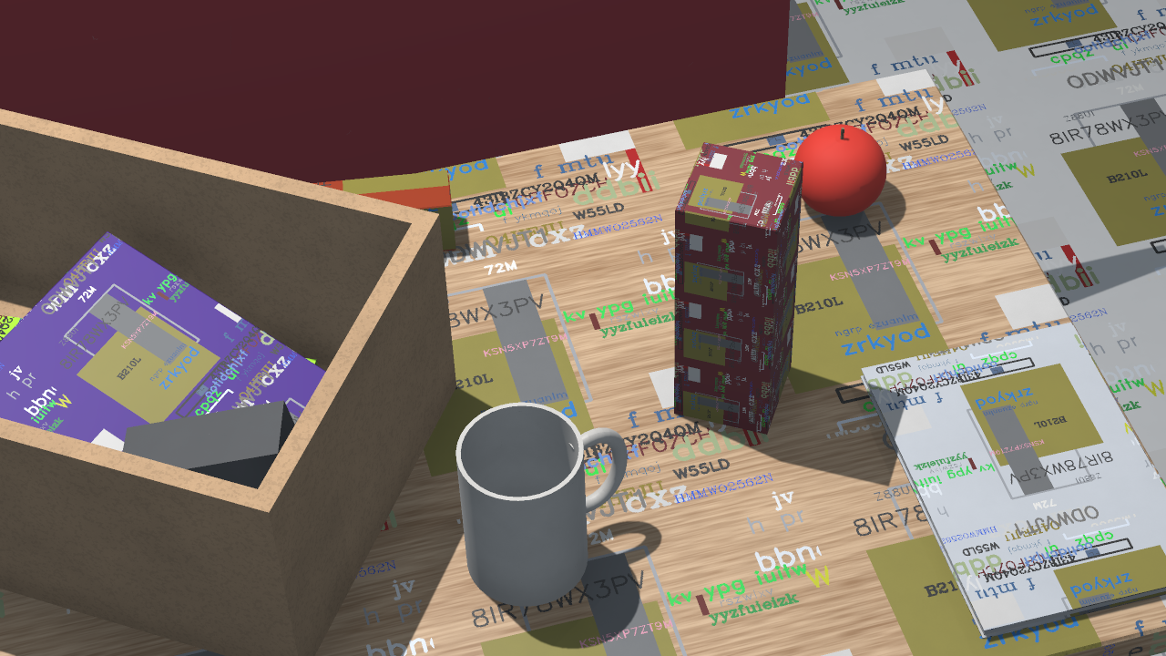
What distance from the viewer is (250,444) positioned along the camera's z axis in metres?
1.430

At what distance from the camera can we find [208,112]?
212.7cm

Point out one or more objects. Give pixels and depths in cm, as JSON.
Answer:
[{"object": "box", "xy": [735, 285], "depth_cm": 149.0}]

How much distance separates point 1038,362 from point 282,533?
22.19 inches

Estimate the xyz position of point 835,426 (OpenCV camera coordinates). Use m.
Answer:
(0.174, 0.068, 1.591)

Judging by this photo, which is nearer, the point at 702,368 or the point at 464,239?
the point at 702,368

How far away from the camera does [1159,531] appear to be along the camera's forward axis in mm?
1511

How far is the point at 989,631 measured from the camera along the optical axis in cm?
146.8

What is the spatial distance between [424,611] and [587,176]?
42.0 cm

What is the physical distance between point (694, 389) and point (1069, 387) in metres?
0.262

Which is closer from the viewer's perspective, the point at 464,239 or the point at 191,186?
the point at 191,186

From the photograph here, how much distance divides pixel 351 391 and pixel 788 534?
0.315 meters

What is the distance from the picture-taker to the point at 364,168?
2228mm

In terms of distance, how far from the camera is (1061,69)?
3075 millimetres

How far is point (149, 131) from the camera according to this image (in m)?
2.124

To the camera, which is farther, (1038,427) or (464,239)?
(464,239)

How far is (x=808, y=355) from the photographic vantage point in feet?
5.369

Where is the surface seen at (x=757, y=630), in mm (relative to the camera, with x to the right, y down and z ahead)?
(112, 193, 1478)
